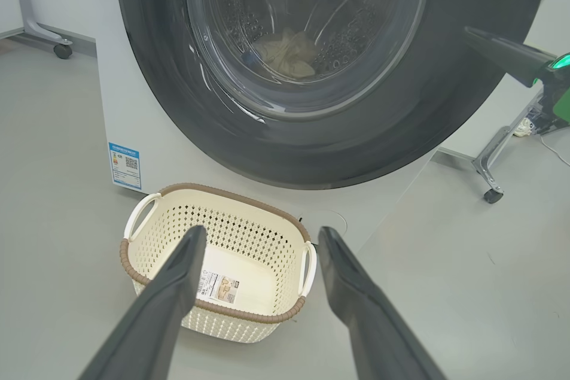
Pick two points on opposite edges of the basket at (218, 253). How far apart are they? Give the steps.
Real size ≈ 24.6 cm
Edges: (194, 329), (238, 195)
Size in pixels = sqrt((238 - 194)^2 + (329 - 195)^2) = 141 px
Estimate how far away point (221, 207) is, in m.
0.584
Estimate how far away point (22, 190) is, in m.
0.636
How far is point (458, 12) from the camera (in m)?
0.334
